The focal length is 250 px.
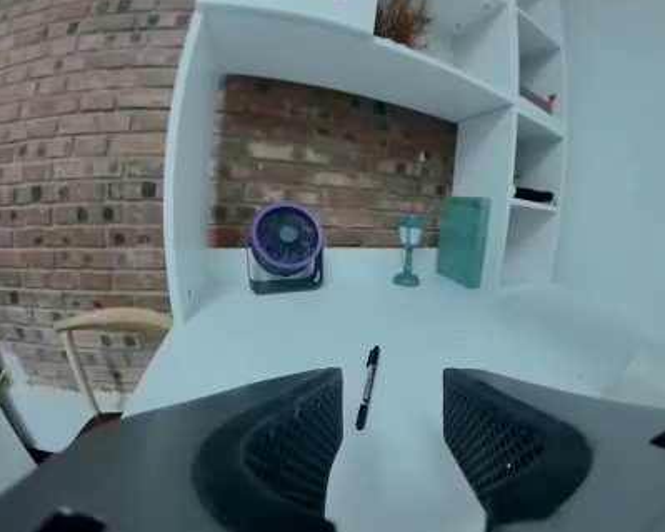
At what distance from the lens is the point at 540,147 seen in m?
0.60

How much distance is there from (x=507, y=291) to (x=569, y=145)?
1.731 ft

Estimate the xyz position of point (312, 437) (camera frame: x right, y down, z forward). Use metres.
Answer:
(-0.009, 0.056, 0.077)

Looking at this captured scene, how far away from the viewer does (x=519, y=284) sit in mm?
647

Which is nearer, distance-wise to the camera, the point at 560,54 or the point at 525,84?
the point at 560,54

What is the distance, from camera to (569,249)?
57.2 centimetres

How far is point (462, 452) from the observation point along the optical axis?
2.84 inches

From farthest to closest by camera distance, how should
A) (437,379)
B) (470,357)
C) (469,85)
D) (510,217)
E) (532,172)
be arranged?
(510,217)
(532,172)
(469,85)
(470,357)
(437,379)

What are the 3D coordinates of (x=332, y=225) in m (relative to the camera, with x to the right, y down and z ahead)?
(-0.002, -0.118, 0.742)

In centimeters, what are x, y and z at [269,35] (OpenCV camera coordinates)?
(-13.8, -41.0, 36.0)

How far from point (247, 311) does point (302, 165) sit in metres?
0.42

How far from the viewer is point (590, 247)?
50.7 cm

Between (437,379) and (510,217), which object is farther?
(510,217)

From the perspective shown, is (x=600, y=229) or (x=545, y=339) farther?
(x=600, y=229)

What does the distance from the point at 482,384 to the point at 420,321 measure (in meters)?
0.40

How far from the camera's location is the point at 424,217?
0.82 m

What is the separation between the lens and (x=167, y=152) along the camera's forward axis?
1.097 ft

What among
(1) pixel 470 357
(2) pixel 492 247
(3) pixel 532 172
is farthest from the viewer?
(3) pixel 532 172

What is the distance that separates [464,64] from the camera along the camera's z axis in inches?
22.35

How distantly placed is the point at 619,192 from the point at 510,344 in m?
0.61

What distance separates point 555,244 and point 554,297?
20.3cm

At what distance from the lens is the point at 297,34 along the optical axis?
352 millimetres

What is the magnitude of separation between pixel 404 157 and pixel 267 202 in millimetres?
445
